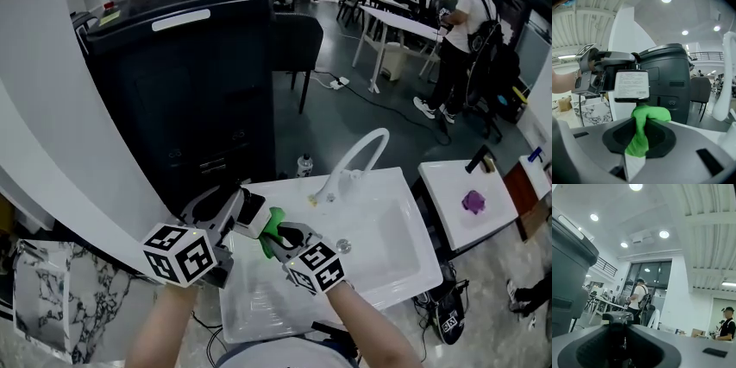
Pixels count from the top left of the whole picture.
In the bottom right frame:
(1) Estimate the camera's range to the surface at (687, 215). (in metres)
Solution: 1.522 m.
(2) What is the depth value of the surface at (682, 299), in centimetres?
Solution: 415.6 cm.
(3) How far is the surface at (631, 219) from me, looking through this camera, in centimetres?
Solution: 409.8 cm.
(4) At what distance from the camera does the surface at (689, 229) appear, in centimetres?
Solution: 166.2 cm.
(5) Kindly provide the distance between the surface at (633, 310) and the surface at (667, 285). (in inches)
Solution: 132.8 in.
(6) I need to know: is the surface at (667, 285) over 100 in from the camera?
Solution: Yep.
